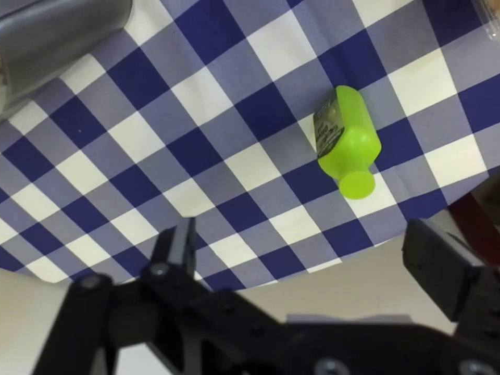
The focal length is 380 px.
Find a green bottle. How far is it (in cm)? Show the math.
Pixel: (347, 139)
Endpoints: (317, 155), (375, 132)
Span in the image = sqrt((375 - 317)^2 + (155 - 132)^2) = 62 px
Real span ≈ 4.3 cm
Depth = focal length * real span / span in the image = 380 * 4.3 / 62 = 26.4 cm
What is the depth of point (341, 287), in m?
0.714
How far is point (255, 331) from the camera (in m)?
0.085
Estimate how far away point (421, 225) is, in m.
0.150
